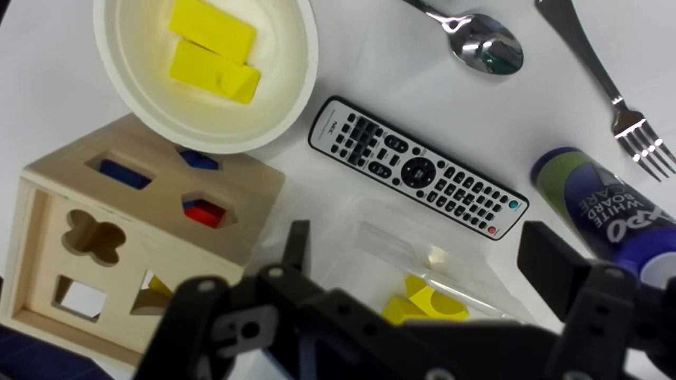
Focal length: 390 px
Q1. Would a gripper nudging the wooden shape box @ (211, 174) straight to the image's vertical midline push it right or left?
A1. Right.

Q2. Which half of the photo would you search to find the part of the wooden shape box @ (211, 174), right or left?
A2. Left.

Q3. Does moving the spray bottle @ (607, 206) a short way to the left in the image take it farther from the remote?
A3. No.

